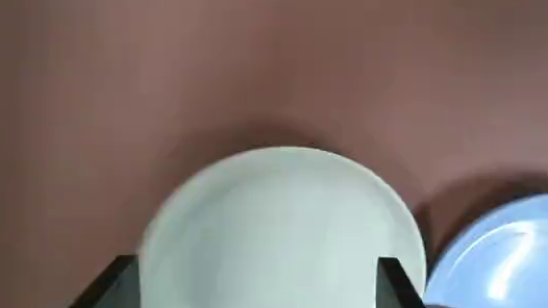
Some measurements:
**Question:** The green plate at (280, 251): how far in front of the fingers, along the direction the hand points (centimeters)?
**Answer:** 14.2 cm.

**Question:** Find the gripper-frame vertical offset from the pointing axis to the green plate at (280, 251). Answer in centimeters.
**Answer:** Down: 5.8 cm.

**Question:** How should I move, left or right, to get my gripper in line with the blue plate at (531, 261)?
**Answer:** Right.

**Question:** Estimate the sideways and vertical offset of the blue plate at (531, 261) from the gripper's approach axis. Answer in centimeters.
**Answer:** Right: 20.6 cm; down: 7.4 cm.

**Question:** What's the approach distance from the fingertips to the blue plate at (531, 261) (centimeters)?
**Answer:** 16.0 cm.

